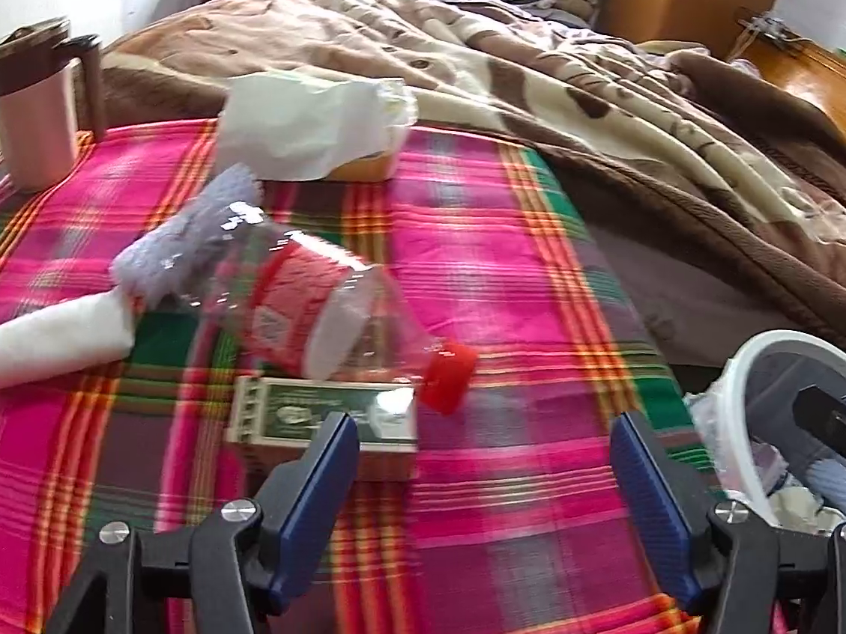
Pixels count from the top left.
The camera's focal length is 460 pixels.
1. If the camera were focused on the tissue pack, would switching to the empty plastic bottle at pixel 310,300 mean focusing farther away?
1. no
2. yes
1
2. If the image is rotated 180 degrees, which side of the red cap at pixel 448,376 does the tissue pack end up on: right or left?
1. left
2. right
2
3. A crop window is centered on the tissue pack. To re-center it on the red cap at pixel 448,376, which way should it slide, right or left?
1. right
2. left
1
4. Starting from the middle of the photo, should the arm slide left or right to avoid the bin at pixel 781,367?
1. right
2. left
2
